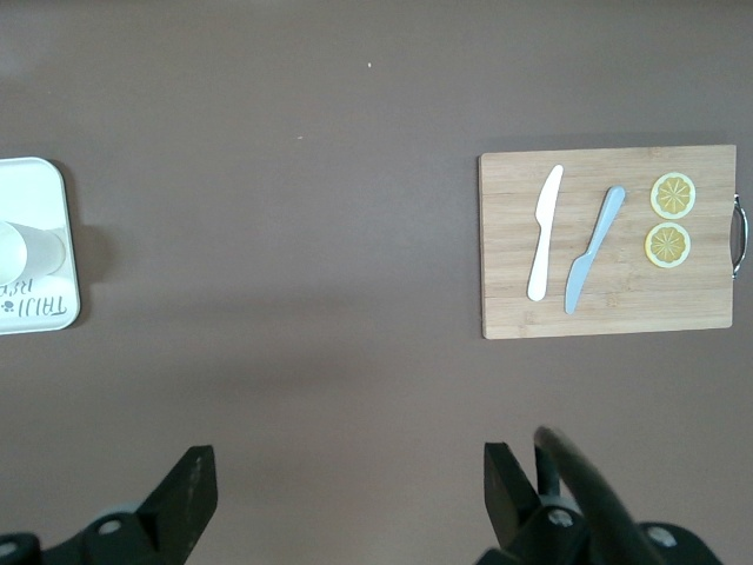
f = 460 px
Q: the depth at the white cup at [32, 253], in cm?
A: Depth: 52.0 cm.
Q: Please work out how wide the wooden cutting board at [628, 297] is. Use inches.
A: 12.8 in, roughly.
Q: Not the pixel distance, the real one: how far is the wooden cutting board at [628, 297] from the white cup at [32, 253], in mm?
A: 732 mm or so.
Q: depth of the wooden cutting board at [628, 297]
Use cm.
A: Roughly 59.1 cm from the viewpoint.
